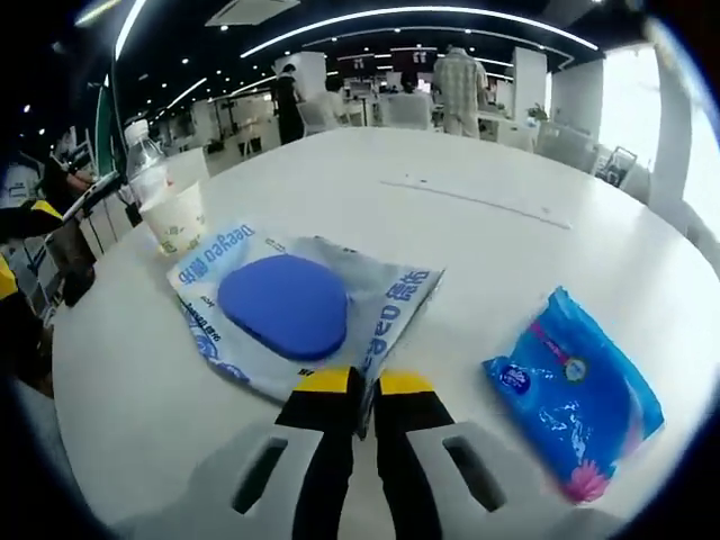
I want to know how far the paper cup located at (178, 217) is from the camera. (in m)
The camera is 0.168 metres from the paper cup located at (178, 217).

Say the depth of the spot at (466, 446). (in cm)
Its depth is about 4.9 centimetres.

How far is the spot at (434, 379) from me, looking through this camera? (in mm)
119 millimetres or so.

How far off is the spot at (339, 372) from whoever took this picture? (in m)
It's about 0.097 metres away.

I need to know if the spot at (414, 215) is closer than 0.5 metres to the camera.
yes

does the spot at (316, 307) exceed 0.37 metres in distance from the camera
no

